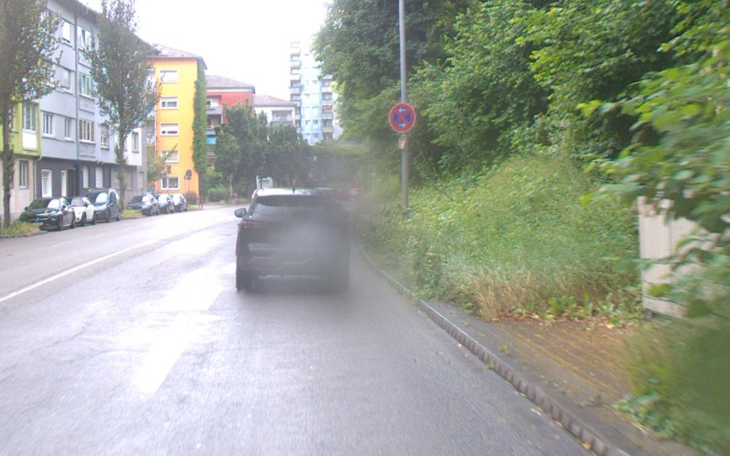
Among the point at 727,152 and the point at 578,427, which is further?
the point at 578,427

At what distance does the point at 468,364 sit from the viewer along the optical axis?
9.95 metres

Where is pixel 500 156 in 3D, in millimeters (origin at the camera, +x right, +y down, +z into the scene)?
(3374, -1709, 26632)

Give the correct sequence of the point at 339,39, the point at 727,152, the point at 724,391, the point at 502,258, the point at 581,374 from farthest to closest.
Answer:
the point at 339,39
the point at 502,258
the point at 581,374
the point at 727,152
the point at 724,391

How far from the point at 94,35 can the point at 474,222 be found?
52126mm

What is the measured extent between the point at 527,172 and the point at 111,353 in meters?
12.7

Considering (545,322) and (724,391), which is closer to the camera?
(724,391)

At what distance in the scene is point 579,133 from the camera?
1876 cm

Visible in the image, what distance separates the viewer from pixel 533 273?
12.5 meters

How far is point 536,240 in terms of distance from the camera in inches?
579

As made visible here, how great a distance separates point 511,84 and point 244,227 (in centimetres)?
1301

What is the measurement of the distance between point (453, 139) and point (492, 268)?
16.3 metres

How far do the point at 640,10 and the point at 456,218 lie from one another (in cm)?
447

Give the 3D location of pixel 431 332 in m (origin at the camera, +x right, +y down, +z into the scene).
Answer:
(0.74, 1.13, 12.02)

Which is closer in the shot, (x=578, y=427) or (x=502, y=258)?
(x=578, y=427)

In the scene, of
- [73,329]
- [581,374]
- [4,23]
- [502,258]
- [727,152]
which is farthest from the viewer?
[4,23]

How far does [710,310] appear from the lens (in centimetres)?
523

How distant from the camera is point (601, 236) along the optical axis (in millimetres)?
13041

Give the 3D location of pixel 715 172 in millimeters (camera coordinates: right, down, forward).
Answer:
(1574, -238, 4854)

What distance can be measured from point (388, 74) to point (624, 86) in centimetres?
1952

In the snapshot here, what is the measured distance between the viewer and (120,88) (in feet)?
207

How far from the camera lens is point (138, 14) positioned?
63549 mm

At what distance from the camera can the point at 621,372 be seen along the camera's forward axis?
28.4 ft
